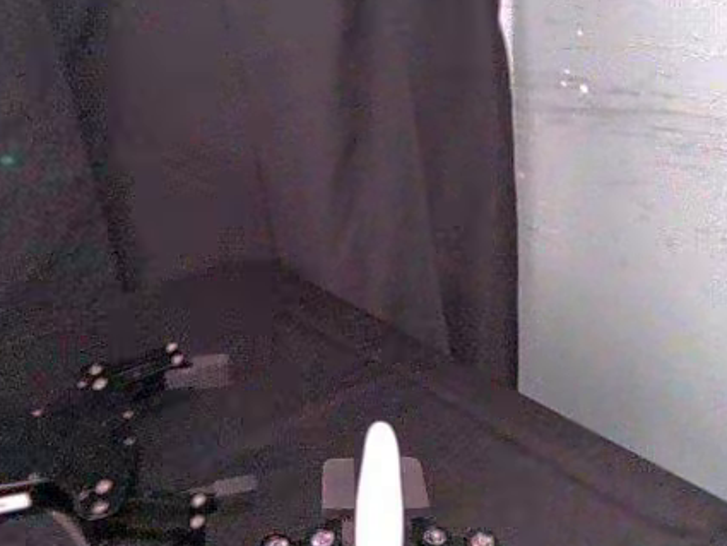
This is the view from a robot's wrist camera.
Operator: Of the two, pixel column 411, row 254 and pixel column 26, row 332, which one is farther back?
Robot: pixel column 411, row 254
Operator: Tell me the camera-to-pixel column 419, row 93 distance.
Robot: 819 millimetres
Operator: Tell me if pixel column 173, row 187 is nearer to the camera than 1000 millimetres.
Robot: yes
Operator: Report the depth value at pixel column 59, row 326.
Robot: 724 millimetres
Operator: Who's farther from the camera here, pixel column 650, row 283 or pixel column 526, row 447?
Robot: pixel column 650, row 283
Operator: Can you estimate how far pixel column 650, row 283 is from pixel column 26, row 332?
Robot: 690 millimetres
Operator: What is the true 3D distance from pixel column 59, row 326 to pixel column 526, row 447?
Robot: 513 millimetres
